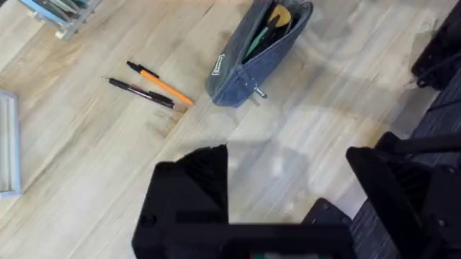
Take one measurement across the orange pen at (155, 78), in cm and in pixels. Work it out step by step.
Physical size ≈ 14.5 cm
Opposite edges: (127, 61), (193, 102)
Size in pixels = √((193 − 127)² + (102 − 61)²) = 78 px
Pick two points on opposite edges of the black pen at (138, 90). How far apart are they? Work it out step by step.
Physical size ≈ 13.4 cm
Opposite edges: (107, 77), (174, 105)
Size in pixels = √((174 − 107)² + (105 − 77)²) = 73 px
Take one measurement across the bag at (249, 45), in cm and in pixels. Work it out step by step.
Physical size ≈ 8.9 cm
Opposite edges: (232, 36), (279, 62)
Size in pixels = √((279 − 232)² + (62 − 36)²) = 54 px
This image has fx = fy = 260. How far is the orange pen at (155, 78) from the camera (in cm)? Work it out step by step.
Distance = focal length × physical size / size in pixels = 260 × 14.5 / 78 = 48.3 cm
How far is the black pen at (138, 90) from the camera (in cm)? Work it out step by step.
Distance = focal length × physical size / size in pixels = 260 × 13.4 / 73 = 47.7 cm
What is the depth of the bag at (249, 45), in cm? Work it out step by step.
Distance = focal length × physical size / size in pixels = 260 × 8.9 / 54 = 42.9 cm
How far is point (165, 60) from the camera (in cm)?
49.5
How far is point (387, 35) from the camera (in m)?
0.510
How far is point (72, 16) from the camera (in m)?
0.474
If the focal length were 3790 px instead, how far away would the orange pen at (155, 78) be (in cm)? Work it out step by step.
Distance = focal length × physical size / size in pixels = 3790 × 14.5 / 78 = 704.6 cm
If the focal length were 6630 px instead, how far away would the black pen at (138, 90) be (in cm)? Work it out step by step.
Distance = focal length × physical size / size in pixels = 6630 × 13.4 / 73 = 1217.0 cm
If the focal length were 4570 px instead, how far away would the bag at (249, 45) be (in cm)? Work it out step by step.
Distance = focal length × physical size / size in pixels = 4570 × 8.9 / 54 = 753.2 cm
